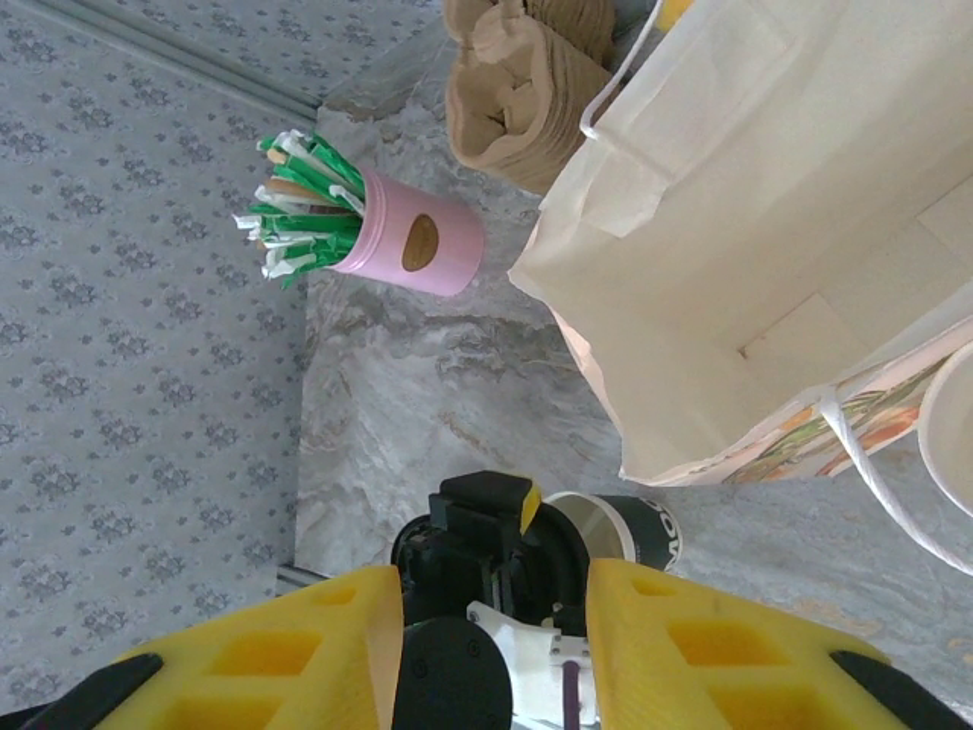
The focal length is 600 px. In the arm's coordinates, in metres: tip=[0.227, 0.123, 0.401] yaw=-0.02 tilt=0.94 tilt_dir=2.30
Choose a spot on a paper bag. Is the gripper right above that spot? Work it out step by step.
Paper bag: at (762, 216)
Where the gripper would land: (914, 499)
Gap right in the image ≈ -0.027 m
Gap up in the image ≈ 0.153 m
Image right, in the arm's axes = (cos(yaw), sin(yaw)) = (cos(-0.02), sin(-0.02)) = (1.000, -0.020)
Image up, in the arm's axes = (-sin(yaw), cos(yaw)) = (0.020, 1.000)
Move = gap right · image right + gap up · image up = -0.027 · (1.000, -0.020) + 0.153 · (0.020, 1.000) = (-0.024, 0.154) m
New position = tip + move = (0.227, 0.123) + (-0.024, 0.154) = (0.203, 0.277) m
Length of the move = √((-0.024)² + 0.154²) = 0.156 m
Lined up (within 0.02 m)? 0.156 ≥ 0.02, so no
